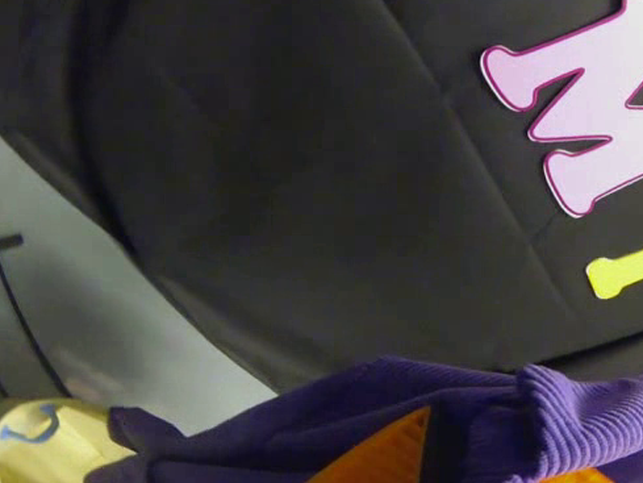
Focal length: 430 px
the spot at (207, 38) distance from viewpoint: 558 millimeters
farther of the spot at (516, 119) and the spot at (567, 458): the spot at (516, 119)
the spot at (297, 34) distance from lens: 518 millimeters
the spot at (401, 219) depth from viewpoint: 666 millimeters
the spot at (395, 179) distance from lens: 623 millimeters
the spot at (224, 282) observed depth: 956 millimeters
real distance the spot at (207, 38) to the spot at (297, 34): 152 millimeters
